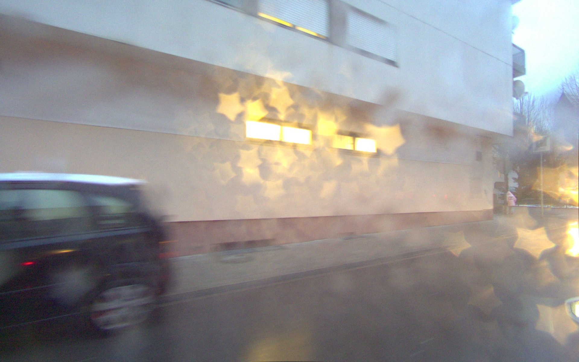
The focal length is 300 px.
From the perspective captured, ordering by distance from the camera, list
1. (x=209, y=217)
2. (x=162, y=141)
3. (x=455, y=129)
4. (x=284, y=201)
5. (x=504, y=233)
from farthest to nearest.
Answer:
1. (x=455, y=129)
2. (x=504, y=233)
3. (x=284, y=201)
4. (x=209, y=217)
5. (x=162, y=141)

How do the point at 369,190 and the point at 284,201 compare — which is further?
the point at 369,190

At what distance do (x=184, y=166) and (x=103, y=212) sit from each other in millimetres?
3573

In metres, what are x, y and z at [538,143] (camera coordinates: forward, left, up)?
(15.31, -12.71, 1.95)

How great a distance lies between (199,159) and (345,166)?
14.6 feet

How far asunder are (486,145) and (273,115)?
37.0 ft

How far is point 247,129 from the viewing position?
24.5 feet

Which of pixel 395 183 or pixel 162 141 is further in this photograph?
pixel 395 183

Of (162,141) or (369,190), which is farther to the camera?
(369,190)

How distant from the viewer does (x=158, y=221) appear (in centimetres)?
344

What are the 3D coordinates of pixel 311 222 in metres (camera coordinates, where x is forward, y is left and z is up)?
(8.47, -0.57, -1.08)

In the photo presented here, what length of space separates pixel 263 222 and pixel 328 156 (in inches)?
108

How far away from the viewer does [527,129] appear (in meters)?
15.6

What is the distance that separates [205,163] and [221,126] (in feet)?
3.19

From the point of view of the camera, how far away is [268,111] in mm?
7774

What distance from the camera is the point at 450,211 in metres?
12.2

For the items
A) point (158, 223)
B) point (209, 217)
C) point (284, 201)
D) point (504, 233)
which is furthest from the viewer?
point (504, 233)

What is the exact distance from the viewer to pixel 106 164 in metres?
5.84

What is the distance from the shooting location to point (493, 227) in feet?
34.4

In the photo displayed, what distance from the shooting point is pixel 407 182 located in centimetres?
1074

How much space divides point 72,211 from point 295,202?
18.7 feet

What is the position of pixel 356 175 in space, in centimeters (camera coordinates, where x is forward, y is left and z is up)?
(940, -205, 24)

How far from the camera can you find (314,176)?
8538 mm
